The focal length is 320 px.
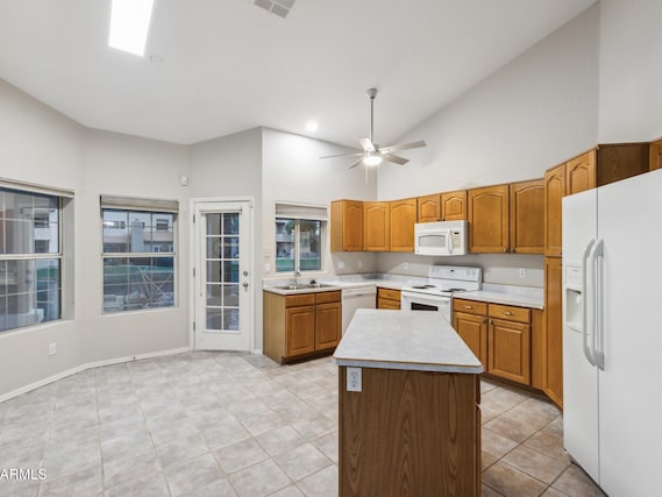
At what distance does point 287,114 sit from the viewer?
13.3 ft

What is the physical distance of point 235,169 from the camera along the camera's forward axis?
4.45 metres

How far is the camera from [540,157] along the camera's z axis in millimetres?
3462

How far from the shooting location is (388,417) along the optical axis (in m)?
1.55

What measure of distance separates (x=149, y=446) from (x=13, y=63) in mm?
3359

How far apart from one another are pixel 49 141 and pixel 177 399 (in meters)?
3.06

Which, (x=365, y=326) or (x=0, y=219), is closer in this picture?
(x=365, y=326)

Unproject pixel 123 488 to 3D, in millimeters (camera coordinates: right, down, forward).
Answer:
(-1251, 1450, 1951)

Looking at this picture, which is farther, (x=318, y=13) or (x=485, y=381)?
(x=485, y=381)

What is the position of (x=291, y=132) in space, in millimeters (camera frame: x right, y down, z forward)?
(-557, -1656, 4546)

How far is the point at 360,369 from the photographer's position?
5.13ft

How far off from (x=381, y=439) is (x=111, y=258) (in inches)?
162

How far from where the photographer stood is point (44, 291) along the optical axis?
3637 mm

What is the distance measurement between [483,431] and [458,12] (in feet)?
11.6

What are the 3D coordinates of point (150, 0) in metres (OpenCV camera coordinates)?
(-1.28, -1.76, 2.28)

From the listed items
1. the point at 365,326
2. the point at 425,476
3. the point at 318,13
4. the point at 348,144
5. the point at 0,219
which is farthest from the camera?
the point at 348,144

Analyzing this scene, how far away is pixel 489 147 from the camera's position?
3966 millimetres

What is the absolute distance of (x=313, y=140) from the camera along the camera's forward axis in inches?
190

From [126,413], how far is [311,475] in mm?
1865

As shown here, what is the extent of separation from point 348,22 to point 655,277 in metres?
2.77

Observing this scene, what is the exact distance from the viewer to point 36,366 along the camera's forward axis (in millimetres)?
3374

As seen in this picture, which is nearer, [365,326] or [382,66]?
[365,326]

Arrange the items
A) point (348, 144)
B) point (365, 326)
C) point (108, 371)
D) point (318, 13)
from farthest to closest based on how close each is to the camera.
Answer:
point (348, 144) > point (108, 371) > point (318, 13) > point (365, 326)
